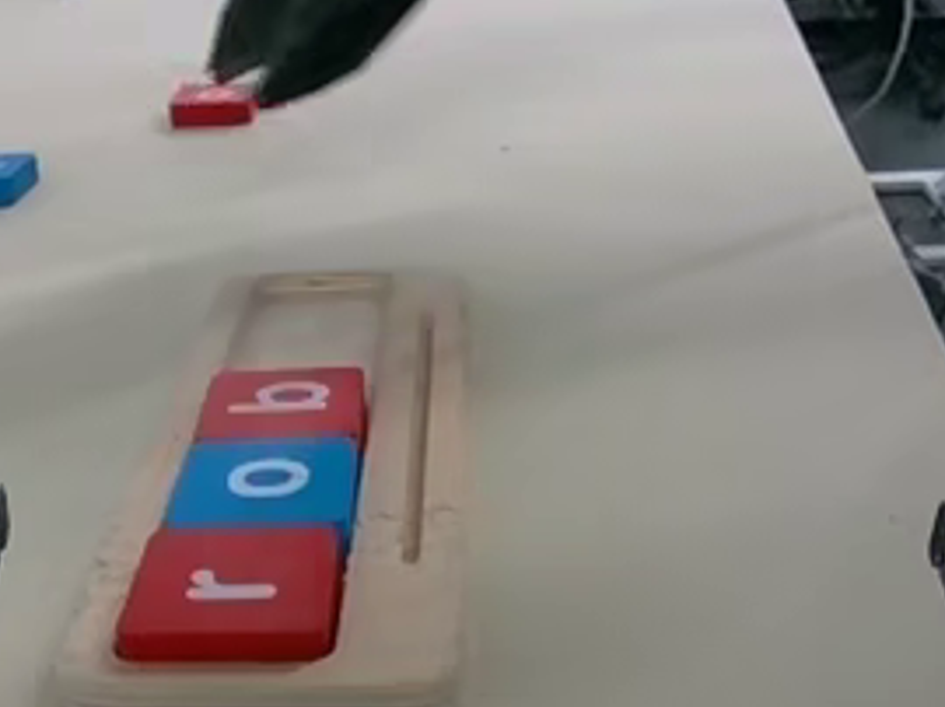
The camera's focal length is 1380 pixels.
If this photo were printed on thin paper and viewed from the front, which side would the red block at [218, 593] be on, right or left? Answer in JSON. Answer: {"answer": "left"}
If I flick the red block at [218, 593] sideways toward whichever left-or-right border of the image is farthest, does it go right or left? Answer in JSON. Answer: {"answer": "right"}
